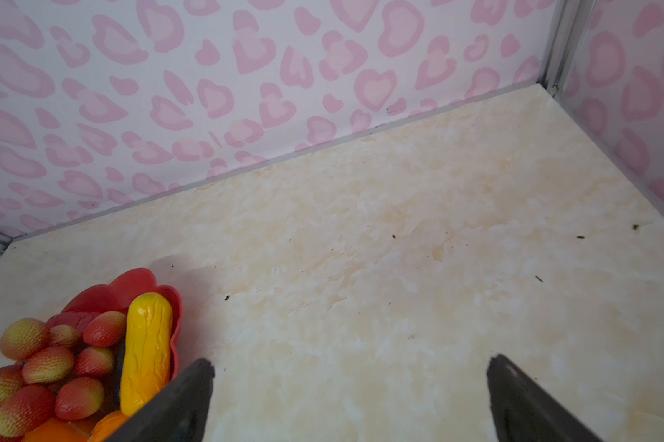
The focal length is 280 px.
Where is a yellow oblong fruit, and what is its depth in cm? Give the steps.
Location: (148, 353)
Endpoints: (125, 352), (170, 356)
Apparent size = √((170 - 125)² + (356 - 352)²) = 45 px
True size ≈ 4.8 cm
Distance = focal length × true size / apparent size = 280 × 4.8 / 45 = 29.9 cm
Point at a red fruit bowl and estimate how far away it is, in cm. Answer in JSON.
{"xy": [97, 299], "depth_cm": 39.8}
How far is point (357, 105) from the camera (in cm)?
50.4
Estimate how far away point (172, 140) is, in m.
0.516
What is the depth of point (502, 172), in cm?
39.0
